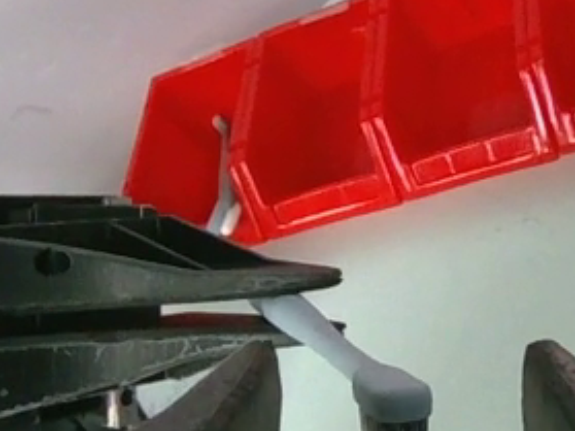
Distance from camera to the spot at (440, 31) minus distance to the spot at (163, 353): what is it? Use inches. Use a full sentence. Measured from the camera, the spot at (440, 31) sits behind the spot at (163, 353) by 18.4 inches.
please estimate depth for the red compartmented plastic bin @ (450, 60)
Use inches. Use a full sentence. The distance from the camera to the red compartmented plastic bin @ (450, 60) is 28.7 inches.
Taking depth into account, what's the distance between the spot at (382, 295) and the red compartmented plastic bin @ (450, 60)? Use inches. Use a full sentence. The spot at (382, 295) and the red compartmented plastic bin @ (450, 60) are 8.5 inches apart.
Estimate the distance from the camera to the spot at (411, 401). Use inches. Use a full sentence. From where the picture was taken, the spot at (411, 401) is about 6.3 inches away.
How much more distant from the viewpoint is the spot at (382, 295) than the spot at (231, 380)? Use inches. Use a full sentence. The extra depth of the spot at (382, 295) over the spot at (231, 380) is 20.6 inches.
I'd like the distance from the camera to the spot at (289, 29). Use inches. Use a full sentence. The camera is separated from the spot at (289, 29) by 29.3 inches.
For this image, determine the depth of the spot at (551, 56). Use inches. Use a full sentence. The spot at (551, 56) is at a depth of 22.8 inches.
